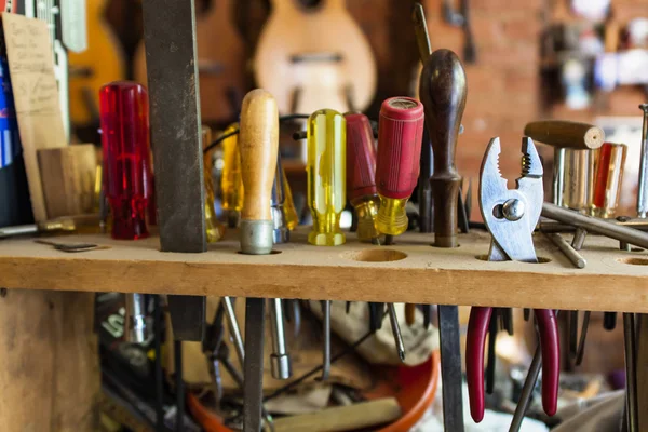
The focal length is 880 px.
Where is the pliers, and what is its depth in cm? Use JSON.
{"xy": [504, 247], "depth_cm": 59.2}
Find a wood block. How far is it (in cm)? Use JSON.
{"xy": [68, 179], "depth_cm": 73.7}
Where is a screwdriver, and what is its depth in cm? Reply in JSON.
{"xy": [325, 193], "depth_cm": 64.9}
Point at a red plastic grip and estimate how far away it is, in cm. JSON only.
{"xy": [126, 157], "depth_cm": 68.0}
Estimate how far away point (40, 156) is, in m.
0.729
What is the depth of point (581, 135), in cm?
63.0
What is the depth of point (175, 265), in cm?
59.8
